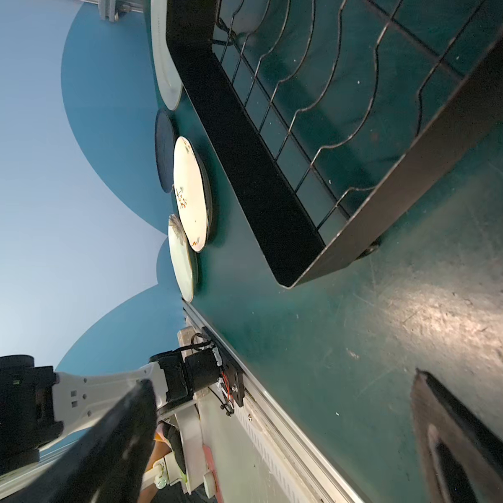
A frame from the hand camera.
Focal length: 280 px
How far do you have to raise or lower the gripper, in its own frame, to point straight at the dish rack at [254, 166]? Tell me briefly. The gripper should go 2.6 cm up.
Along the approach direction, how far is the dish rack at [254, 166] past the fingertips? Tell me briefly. 17.2 cm or so.
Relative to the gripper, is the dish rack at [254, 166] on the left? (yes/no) yes
